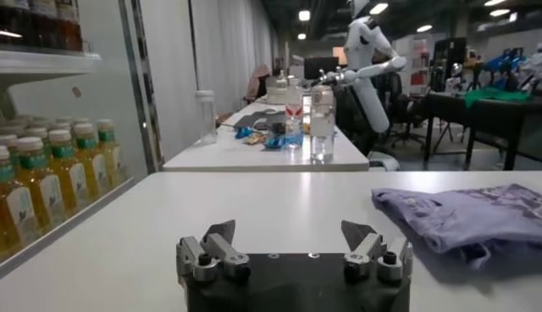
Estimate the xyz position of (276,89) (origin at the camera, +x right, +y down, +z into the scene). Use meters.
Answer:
(0.042, -0.574, 2.268)

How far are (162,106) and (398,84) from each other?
3.00 m

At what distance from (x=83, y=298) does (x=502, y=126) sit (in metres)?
2.60

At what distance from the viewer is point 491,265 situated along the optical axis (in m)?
0.35

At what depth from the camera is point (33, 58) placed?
58.5cm

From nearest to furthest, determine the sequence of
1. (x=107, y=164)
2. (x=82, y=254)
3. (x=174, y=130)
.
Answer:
(x=82, y=254) < (x=107, y=164) < (x=174, y=130)

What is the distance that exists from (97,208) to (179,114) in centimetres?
212.2

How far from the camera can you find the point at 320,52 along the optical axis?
244.83 inches

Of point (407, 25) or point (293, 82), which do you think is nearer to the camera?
point (293, 82)

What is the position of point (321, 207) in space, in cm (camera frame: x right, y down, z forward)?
(9.4, 8.7, 52.3)

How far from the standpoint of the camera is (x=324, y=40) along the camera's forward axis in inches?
241.96

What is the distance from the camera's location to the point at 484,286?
316mm

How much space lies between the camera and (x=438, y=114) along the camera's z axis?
2779mm

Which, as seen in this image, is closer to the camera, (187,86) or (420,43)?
(187,86)

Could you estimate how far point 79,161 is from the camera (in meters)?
0.67

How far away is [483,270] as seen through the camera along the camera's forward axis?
0.34m

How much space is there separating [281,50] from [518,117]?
526.1 centimetres

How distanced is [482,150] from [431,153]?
69.1 centimetres

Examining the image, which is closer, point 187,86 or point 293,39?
point 187,86

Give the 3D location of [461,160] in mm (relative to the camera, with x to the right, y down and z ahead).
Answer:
(2151, 3, 3138)

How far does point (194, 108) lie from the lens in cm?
305.7

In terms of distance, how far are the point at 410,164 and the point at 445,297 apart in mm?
3101

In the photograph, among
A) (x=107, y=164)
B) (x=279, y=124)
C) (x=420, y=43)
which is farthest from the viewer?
(x=420, y=43)
